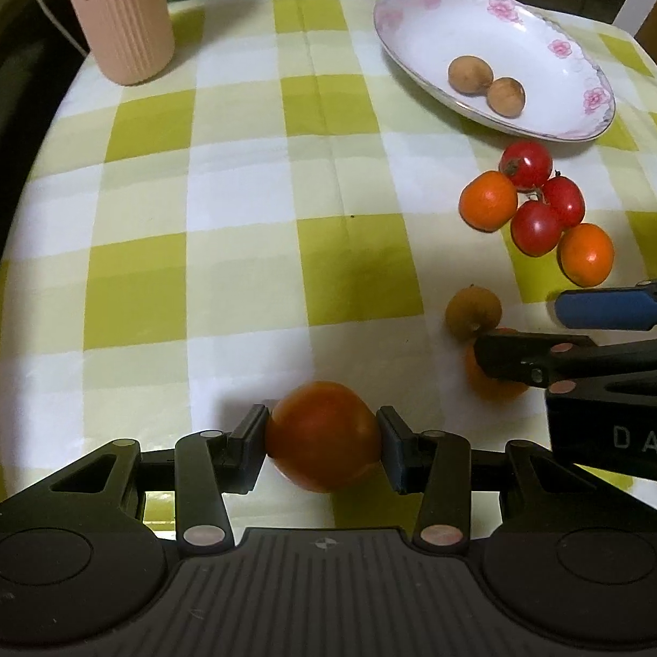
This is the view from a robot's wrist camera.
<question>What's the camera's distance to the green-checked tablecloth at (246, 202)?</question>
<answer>Close to 19.7 centimetres.</answer>
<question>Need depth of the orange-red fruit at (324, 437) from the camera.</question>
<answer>It's 12.2 centimetres away.</answer>
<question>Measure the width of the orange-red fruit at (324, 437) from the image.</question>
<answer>About 3.7 centimetres.</answer>
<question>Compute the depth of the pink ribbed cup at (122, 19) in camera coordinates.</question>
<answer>Roughly 16.4 centimetres from the viewpoint.</answer>
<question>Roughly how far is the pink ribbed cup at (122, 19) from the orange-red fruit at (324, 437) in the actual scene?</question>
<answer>Around 24.9 centimetres.</answer>
